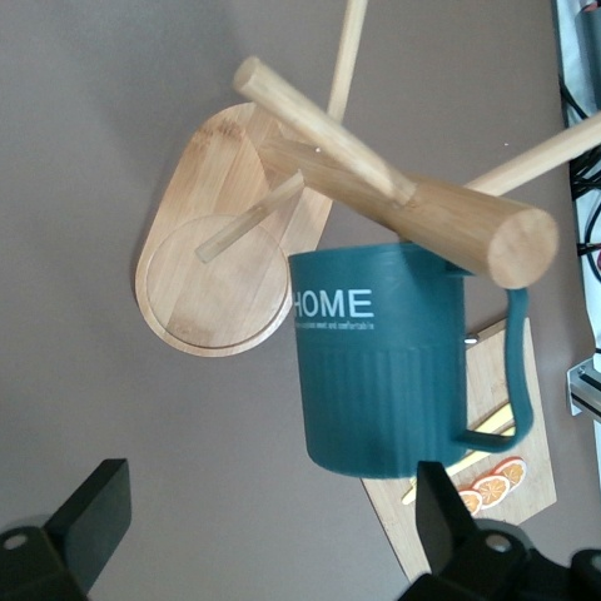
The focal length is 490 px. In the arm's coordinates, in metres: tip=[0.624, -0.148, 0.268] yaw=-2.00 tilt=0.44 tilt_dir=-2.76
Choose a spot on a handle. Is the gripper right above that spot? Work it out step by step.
Handle: pixel (492, 443)
Where the gripper would land: (185, 269)
Error right in the image ~ 0.095 m
Error up in the image ~ -0.011 m
Image right, in the arm's axes = (cos(yaw), sin(yaw)) = (cos(-2.00), sin(-2.00)) = (-0.416, -0.909)
Image up, in the arm's axes = (-sin(yaw), cos(yaw)) = (0.909, -0.416)
Move = error right * image right + error up * image up = 0.095 * (-0.416, -0.909) + (-0.011) * (0.909, -0.416) = (-0.050, -0.082) m
Goal = tip + move = (0.624, -0.148) + (-0.050, -0.082) = (0.574, -0.230) m
Distance to move = sqrt((-0.050)**2 + (-0.082)**2) = 0.096 m
Lined up (within 0.02 m)? 0.096 >= 0.02, so no
